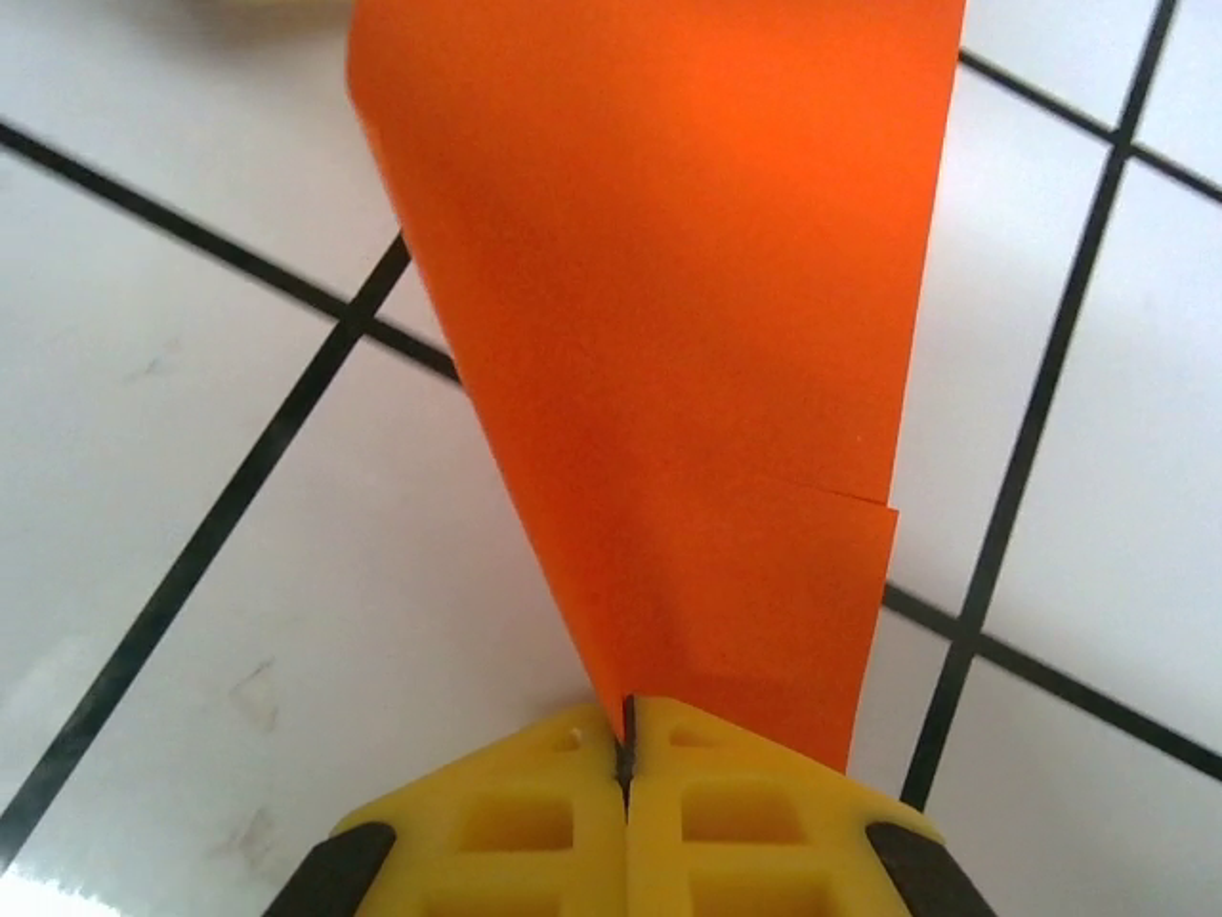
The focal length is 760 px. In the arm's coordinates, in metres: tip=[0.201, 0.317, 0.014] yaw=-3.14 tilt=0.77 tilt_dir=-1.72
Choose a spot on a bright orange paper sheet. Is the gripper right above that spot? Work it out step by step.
Bright orange paper sheet: pixel (663, 201)
Going straight down, the gripper lands at: (620, 742)
Error right in the image ≈ 0.006 m
Error up in the image ≈ 0.078 m
Image right, in the arm's axes = (cos(yaw), sin(yaw)) = (cos(-3.14), sin(-3.14)) = (-1.000, -0.002)
Image up, in the arm's axes = (-sin(yaw), cos(yaw)) = (0.002, -1.000)
Move = error right × image right + error up × image up = 0.006 × (-1.000, -0.002) + 0.078 × (0.002, -1.000) = (-0.006, -0.078) m
Target = tip + move = (0.201, 0.317) + (-0.006, -0.078) = (0.195, 0.239) m
Length of the move = √((-0.006)² + (-0.078)²) = 0.078 m
Lined up (within 0.02 m)? 0.078 ≥ 0.02, so no
